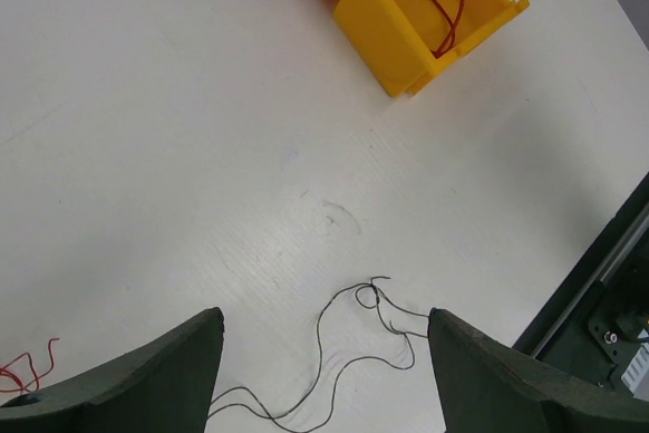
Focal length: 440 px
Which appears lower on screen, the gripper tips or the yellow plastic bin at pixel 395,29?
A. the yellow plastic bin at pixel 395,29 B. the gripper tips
B
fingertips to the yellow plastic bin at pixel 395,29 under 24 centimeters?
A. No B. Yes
A
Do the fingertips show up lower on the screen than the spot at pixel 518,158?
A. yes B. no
A
